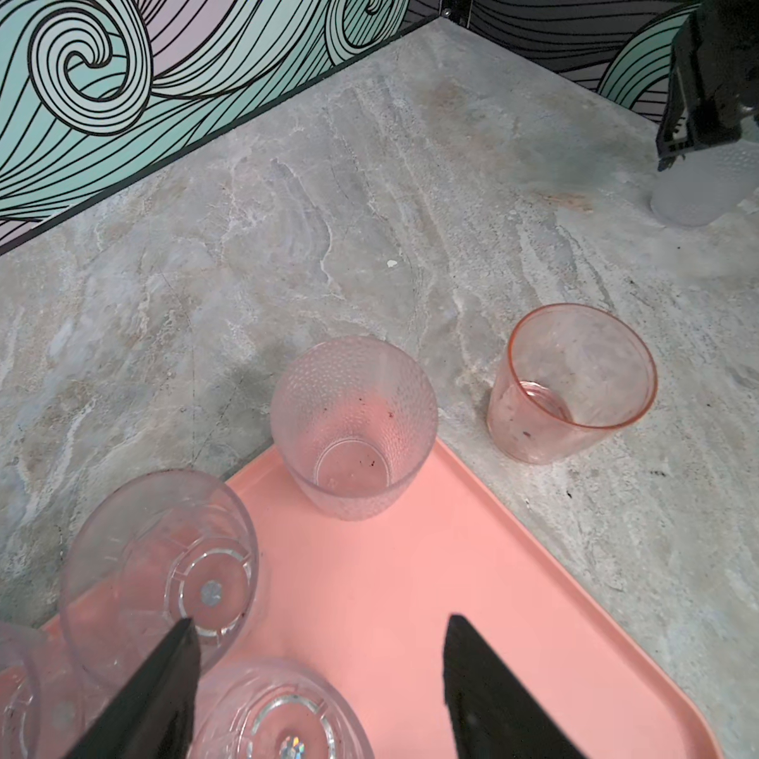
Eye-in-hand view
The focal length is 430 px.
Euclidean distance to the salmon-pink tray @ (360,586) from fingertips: 172 millimeters
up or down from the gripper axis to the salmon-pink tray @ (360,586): down
